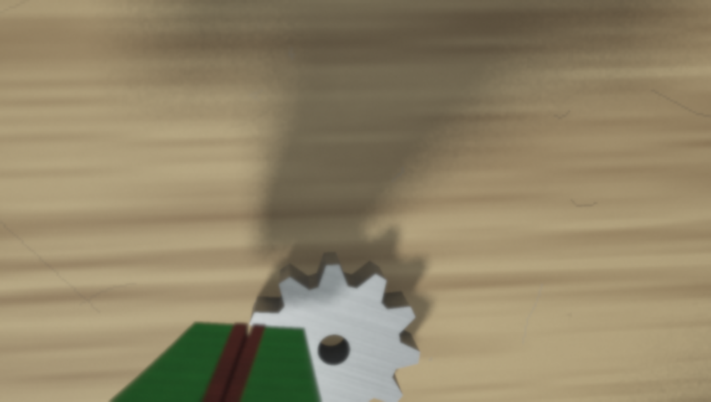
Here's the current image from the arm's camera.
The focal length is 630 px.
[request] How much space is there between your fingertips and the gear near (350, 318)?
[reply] 0.022 m
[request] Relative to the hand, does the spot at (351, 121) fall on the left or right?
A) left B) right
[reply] B)
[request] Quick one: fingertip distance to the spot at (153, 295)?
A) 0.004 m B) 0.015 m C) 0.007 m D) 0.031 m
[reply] D)
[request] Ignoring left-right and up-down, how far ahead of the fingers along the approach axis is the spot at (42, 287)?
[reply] 0.017 m
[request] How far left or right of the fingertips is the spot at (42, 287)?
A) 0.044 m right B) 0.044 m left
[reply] B)
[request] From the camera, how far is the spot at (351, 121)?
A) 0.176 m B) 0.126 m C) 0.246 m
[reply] B)
